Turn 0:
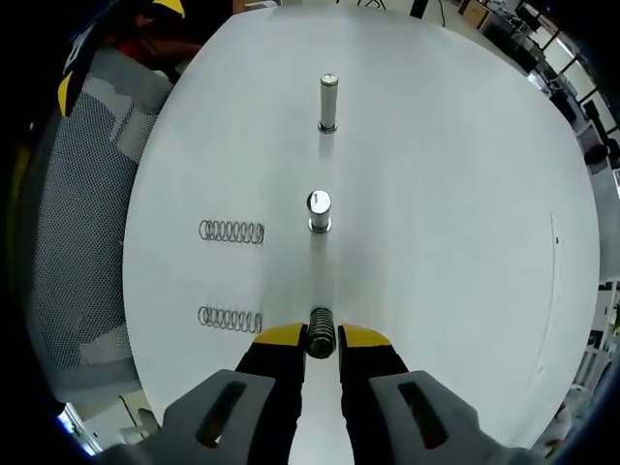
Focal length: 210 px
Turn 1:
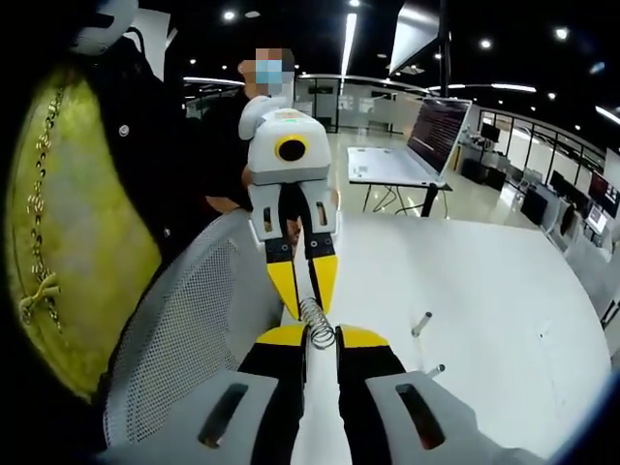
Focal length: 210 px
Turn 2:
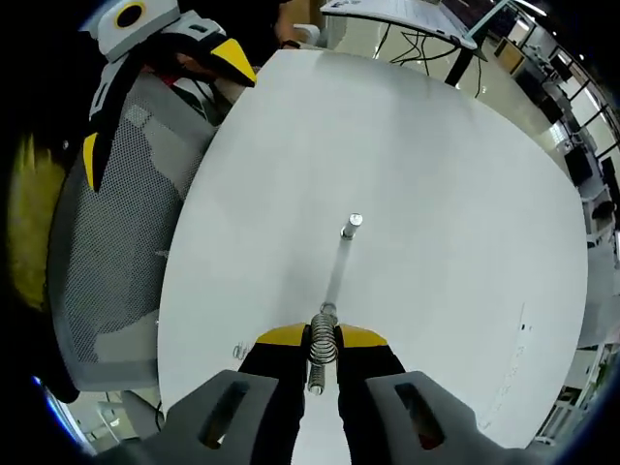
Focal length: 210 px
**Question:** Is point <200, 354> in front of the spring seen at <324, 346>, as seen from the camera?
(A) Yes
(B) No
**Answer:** (B) No

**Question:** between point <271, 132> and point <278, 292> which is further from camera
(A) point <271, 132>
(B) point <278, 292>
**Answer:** (A) point <271, 132>

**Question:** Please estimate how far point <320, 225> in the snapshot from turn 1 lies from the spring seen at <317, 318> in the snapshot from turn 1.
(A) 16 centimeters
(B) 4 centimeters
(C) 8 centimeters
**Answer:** (C) 8 centimeters

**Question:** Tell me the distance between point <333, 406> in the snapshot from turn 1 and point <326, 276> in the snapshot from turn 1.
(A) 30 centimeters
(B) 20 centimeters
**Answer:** (B) 20 centimeters

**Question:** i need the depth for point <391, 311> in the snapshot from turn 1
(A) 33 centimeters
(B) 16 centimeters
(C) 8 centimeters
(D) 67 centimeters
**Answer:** (A) 33 centimeters

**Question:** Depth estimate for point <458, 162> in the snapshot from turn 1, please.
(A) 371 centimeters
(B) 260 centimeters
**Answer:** (A) 371 centimeters

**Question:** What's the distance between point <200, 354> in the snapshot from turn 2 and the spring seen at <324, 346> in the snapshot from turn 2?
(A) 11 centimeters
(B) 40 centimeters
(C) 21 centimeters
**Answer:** (C) 21 centimeters

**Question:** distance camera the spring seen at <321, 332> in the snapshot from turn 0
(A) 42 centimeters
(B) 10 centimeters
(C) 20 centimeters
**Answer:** (B) 10 centimeters

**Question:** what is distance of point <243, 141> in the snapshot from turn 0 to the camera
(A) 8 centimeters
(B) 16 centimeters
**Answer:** (B) 16 centimeters

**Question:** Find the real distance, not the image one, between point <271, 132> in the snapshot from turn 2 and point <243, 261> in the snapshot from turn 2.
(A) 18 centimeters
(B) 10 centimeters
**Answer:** (A) 18 centimeters

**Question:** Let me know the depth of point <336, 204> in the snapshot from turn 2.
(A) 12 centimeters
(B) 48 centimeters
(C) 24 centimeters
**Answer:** (C) 24 centimeters

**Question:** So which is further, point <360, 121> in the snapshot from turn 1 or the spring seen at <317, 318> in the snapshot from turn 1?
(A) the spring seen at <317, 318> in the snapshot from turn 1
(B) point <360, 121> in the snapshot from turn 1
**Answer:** (B) point <360, 121> in the snapshot from turn 1

